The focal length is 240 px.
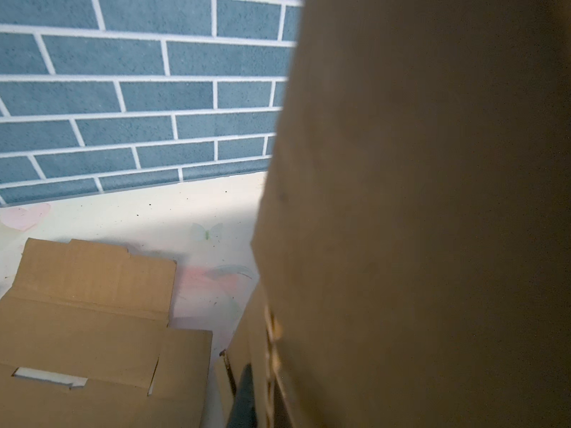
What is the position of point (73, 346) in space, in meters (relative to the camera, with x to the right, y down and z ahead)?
(-0.186, 0.108, 0.181)

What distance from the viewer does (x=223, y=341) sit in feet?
0.706

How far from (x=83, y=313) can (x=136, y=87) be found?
264 mm

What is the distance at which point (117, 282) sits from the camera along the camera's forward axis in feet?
0.680

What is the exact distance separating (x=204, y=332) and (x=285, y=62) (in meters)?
0.366

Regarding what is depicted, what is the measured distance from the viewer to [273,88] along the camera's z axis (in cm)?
39.6

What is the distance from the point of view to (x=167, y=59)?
1.002 ft

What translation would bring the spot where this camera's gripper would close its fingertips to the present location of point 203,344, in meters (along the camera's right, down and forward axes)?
(-0.059, 0.047, 0.104)

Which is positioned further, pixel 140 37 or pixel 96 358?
pixel 140 37

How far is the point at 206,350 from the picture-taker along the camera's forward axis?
0.191m

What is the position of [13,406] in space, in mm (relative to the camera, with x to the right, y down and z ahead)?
(-206, 135, 145)

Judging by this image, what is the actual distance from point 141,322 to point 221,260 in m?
0.105

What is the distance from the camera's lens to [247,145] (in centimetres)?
43.5

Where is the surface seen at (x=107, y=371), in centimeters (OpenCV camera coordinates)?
(-15.0, 12.3, 17.5)

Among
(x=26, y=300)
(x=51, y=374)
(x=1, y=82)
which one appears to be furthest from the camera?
(x=1, y=82)

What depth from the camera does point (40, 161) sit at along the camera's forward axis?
29.7 centimetres

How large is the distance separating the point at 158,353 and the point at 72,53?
320 millimetres

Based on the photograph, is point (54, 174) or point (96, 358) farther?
point (54, 174)

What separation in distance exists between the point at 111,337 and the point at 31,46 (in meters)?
0.300

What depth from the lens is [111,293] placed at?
20.5 centimetres

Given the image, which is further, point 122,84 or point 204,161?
point 204,161

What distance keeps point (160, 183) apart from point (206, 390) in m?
0.302

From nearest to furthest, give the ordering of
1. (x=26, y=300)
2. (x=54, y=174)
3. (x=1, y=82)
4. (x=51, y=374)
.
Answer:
1. (x=51, y=374)
2. (x=26, y=300)
3. (x=1, y=82)
4. (x=54, y=174)

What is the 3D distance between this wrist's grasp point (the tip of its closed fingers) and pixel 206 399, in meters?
0.135

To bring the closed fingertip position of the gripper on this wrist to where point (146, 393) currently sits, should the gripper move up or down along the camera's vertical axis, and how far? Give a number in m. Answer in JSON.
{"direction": "down", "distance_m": 0.077}

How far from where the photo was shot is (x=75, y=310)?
197 millimetres
